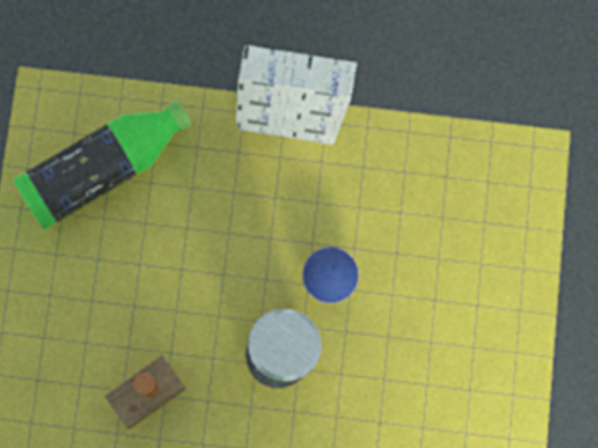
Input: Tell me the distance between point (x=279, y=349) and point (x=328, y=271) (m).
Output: 0.119m.
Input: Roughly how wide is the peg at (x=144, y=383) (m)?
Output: 0.020m.
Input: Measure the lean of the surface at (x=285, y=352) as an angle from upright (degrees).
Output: 90°.
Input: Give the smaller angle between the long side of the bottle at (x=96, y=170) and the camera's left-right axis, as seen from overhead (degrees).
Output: 33°.
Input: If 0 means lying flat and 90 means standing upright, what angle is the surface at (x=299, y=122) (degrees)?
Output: 90°.
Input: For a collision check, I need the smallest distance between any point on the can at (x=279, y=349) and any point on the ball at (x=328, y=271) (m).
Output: 0.034m.
